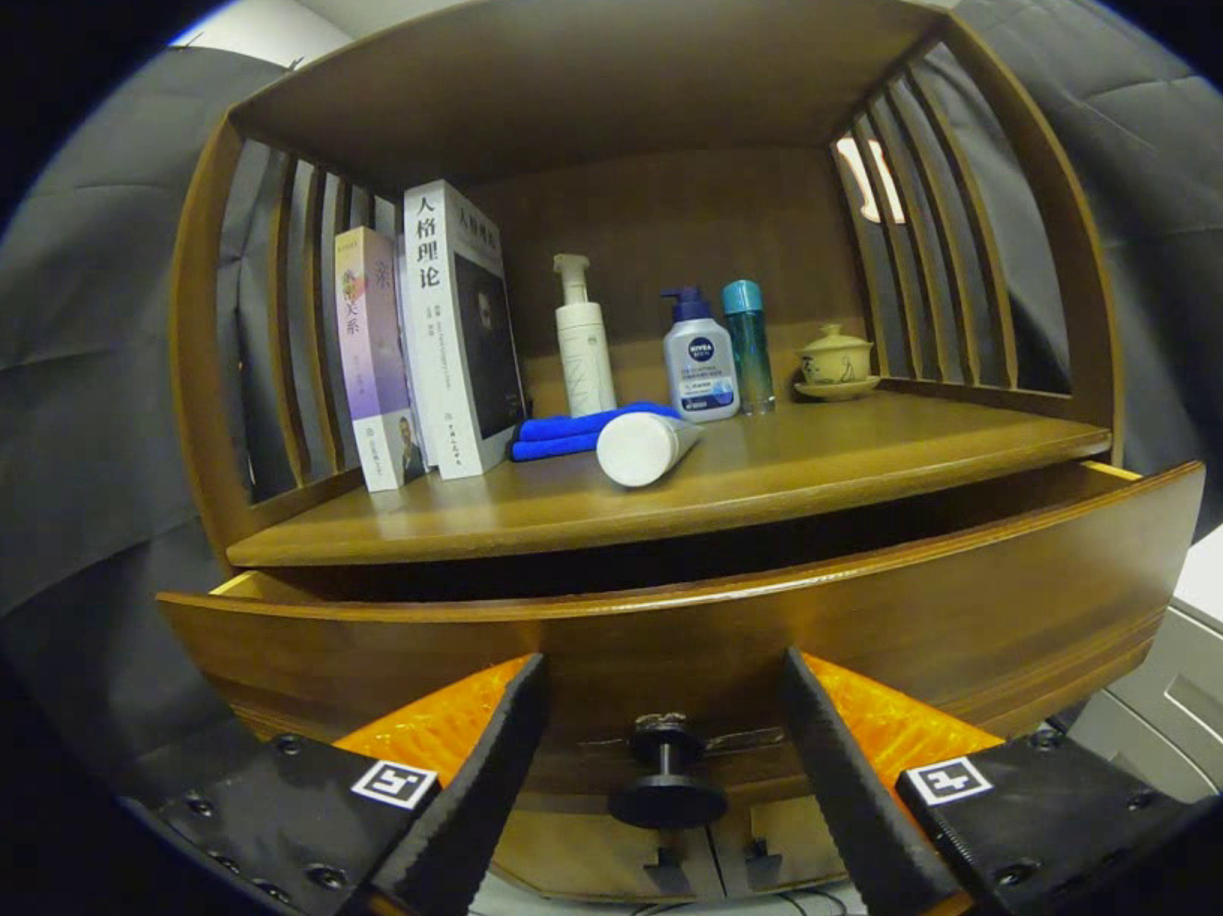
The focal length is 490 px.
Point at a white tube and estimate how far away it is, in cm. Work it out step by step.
Location: (650, 439)
Endpoints: (598, 440), (679, 458)
Apparent span = √((679 − 598)² + (458 − 440)²) = 83 px
Physical span ≈ 4.2 cm
Depth = focal length × physical span / apparent span = 490 × 4.2 / 83 = 24.8 cm
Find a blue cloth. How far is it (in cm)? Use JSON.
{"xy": [557, 436], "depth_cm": 37.0}
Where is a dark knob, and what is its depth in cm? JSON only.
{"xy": [663, 802], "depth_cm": 10.5}
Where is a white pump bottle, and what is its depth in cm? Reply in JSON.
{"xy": [577, 316], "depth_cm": 41.2}
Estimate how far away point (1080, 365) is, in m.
0.211
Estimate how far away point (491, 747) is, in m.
0.089
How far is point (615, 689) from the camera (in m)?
0.140
